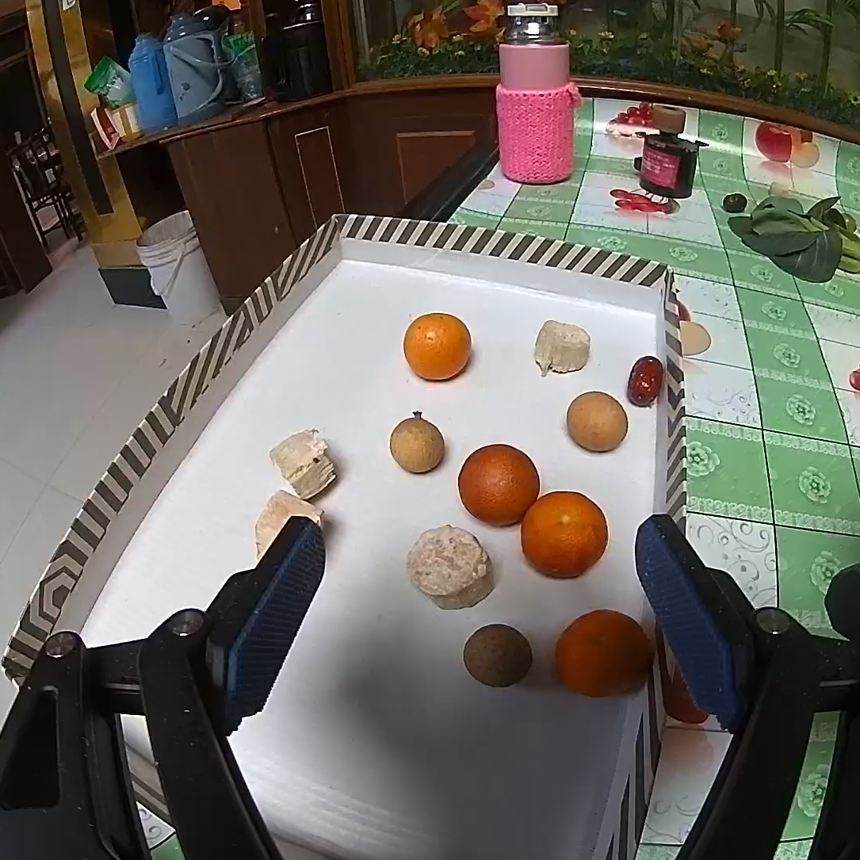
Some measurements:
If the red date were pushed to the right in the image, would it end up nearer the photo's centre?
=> no
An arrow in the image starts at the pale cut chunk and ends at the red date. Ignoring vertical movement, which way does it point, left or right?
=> right
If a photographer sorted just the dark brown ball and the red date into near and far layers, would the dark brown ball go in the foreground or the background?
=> the foreground
